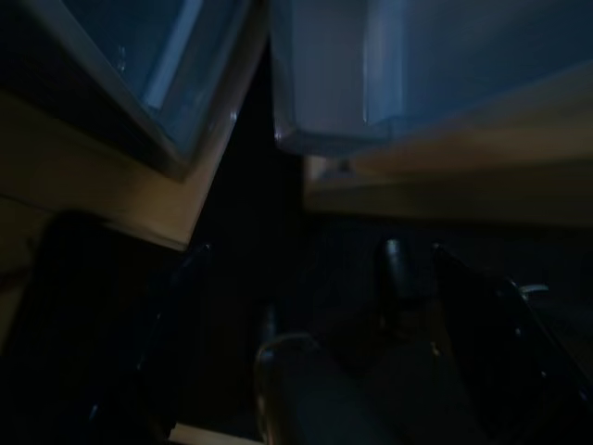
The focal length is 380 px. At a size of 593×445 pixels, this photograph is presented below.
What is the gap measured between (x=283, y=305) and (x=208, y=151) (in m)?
0.286

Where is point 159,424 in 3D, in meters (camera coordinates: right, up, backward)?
(-0.026, -0.038, -0.070)

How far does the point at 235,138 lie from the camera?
0.612 meters

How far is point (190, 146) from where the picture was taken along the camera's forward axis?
554 mm

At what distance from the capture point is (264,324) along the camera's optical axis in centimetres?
62.6

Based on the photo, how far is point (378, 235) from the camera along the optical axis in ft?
2.189

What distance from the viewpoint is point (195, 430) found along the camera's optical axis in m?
0.618

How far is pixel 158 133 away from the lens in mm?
395

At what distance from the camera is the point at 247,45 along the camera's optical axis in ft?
1.946

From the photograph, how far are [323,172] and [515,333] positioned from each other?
574 millimetres

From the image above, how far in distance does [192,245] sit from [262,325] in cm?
17.8

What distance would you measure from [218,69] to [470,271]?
49.4 centimetres

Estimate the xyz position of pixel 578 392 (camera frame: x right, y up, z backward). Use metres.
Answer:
(0.046, -0.029, -0.062)

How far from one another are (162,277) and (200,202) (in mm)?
546

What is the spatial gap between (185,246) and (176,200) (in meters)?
0.075

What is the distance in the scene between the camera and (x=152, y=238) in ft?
1.965

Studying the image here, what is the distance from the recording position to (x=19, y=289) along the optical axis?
55.7 cm

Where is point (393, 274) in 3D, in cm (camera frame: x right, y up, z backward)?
(16.3, -9.6, -65.7)
